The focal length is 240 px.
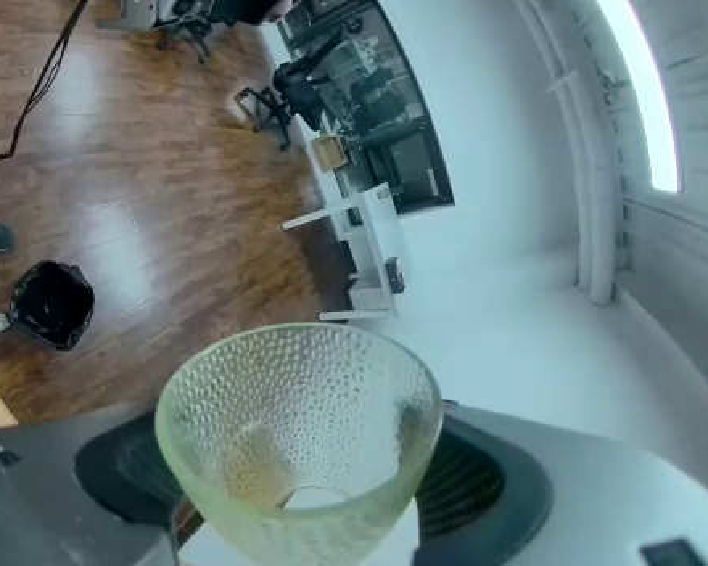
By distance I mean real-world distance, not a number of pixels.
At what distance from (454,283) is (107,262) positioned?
2.496m

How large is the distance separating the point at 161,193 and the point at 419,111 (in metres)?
2.485

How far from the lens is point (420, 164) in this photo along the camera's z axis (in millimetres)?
2531

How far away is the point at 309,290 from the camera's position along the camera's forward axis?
1.991 metres

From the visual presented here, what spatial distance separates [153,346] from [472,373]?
5.468 feet

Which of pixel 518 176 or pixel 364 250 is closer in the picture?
pixel 518 176

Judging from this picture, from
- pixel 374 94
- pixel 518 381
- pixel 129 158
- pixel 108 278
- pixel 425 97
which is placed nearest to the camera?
pixel 108 278

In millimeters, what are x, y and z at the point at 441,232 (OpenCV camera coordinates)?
(846, -475, 2331)

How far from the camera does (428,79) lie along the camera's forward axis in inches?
72.50

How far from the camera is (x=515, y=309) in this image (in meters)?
1.762

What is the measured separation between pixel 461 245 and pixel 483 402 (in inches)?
60.02

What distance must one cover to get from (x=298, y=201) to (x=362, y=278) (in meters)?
1.100

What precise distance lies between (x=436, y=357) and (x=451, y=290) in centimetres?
82.6

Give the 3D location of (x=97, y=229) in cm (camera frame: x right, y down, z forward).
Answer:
(-102.0, -22.0, 64.0)

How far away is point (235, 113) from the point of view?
4.810 ft

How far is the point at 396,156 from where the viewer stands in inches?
103.60

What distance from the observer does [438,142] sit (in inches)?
80.54

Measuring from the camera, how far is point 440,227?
2.321m

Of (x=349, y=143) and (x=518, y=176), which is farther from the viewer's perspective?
(x=349, y=143)

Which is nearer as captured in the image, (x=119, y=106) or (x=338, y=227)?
(x=119, y=106)

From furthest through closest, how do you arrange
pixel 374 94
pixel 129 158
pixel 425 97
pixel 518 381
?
pixel 374 94 → pixel 425 97 → pixel 518 381 → pixel 129 158

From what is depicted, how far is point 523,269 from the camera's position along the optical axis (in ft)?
6.503

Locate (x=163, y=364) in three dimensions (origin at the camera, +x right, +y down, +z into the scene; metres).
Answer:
(-0.827, 0.377, 0.851)
